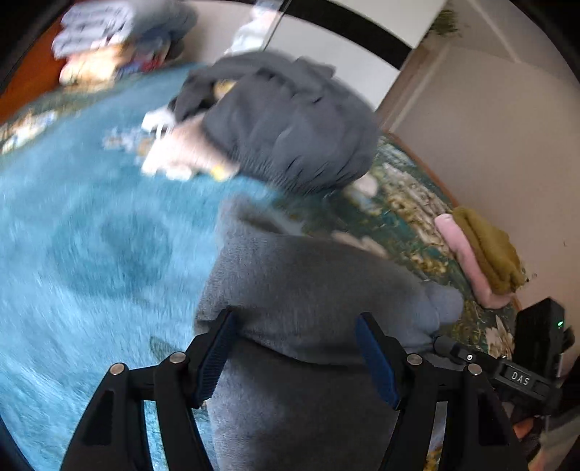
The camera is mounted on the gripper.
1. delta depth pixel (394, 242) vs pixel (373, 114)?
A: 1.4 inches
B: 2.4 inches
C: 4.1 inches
B
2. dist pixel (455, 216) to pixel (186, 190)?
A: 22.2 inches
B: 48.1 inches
A
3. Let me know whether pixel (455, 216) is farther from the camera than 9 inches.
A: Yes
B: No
A
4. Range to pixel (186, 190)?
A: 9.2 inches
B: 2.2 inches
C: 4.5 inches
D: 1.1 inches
A
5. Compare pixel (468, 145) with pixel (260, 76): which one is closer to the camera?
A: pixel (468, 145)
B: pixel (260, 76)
B
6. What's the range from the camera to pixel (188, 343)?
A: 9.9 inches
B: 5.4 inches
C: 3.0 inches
B
